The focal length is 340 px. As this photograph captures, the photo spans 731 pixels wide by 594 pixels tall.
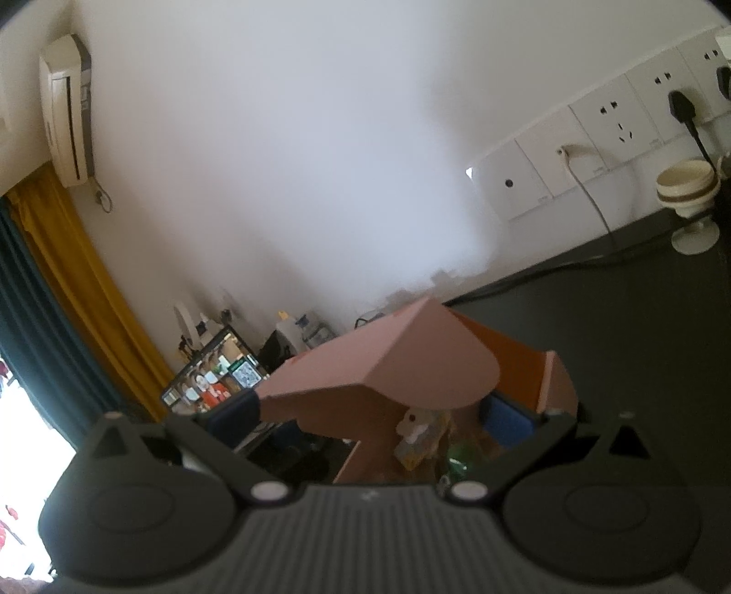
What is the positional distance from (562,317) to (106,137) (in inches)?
59.47

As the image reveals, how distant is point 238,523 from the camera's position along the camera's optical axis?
0.047 m

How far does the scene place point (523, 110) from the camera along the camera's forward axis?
31.5 cm

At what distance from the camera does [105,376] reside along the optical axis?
1132 millimetres

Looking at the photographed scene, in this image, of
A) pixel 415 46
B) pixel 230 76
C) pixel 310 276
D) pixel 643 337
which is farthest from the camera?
pixel 310 276

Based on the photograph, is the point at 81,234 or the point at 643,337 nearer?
the point at 643,337

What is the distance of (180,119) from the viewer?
63.1cm

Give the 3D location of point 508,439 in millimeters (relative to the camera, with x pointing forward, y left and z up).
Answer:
(101, -48, -43)

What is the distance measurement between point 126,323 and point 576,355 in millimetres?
1691

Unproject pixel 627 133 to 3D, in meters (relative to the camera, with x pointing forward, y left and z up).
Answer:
(0.252, -0.288, 0.197)

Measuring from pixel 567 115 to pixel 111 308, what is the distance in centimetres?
175.7

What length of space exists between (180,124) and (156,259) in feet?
2.478

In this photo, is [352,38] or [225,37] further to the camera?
[225,37]

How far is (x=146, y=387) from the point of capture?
4.336 feet

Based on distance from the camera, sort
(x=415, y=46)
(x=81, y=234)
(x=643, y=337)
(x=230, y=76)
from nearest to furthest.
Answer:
(x=643, y=337)
(x=415, y=46)
(x=230, y=76)
(x=81, y=234)

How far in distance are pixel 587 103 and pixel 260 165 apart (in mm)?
580

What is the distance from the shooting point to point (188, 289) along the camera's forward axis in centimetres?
117.5

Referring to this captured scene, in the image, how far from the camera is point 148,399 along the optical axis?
1310mm

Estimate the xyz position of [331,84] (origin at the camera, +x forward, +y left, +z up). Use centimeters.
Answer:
(41.9, 5.3, 33.8)

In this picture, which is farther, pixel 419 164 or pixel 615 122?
pixel 419 164

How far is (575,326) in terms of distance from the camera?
277 millimetres

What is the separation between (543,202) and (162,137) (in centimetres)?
91.8

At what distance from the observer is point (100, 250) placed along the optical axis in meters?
1.257
